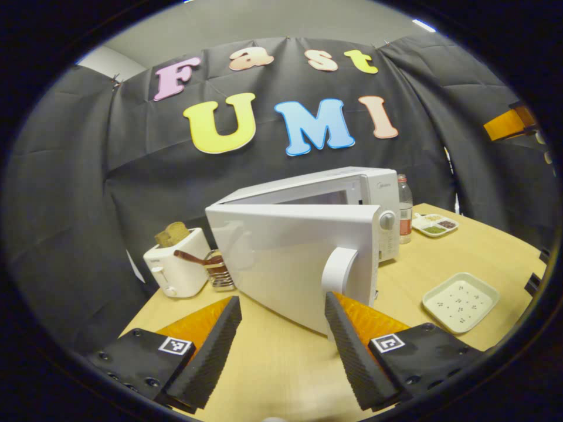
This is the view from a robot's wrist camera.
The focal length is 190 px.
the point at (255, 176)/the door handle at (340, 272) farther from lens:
the point at (255, 176)
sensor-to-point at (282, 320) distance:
33 cm
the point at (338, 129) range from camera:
81 cm
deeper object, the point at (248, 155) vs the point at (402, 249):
the point at (248, 155)
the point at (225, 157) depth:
76 cm
